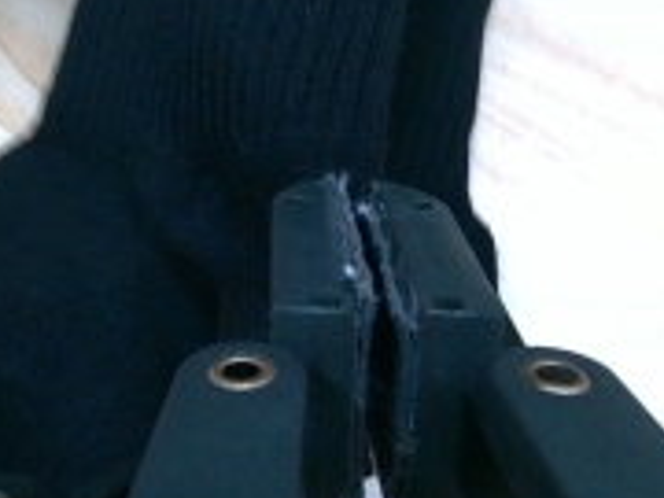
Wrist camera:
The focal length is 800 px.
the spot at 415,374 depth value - 7.8 cm
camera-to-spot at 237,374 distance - 7.2 cm
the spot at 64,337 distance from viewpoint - 13.1 cm
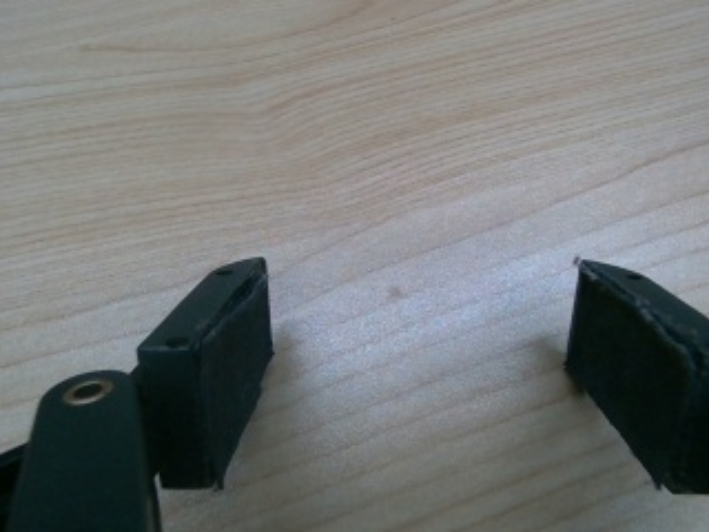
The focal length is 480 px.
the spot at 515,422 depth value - 9.7 cm
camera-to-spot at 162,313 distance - 11.3 cm
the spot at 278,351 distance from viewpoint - 10.7 cm
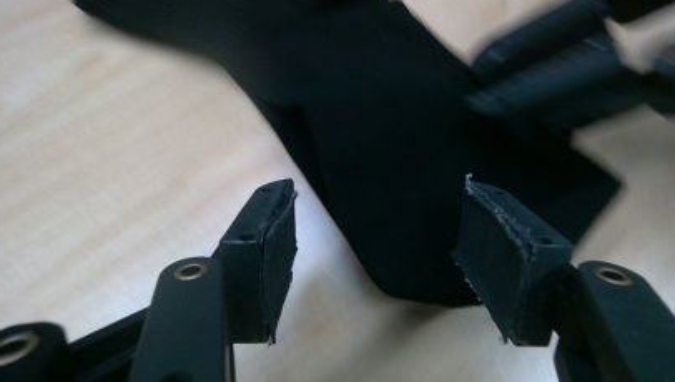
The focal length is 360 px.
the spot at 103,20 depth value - 19.0 cm
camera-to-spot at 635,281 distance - 6.0 cm
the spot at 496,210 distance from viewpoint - 7.9 cm
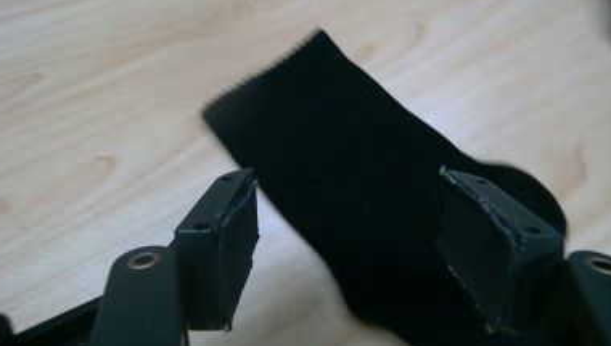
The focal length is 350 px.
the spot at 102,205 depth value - 14.2 cm
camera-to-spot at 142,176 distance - 14.8 cm
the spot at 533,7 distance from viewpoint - 19.3 cm
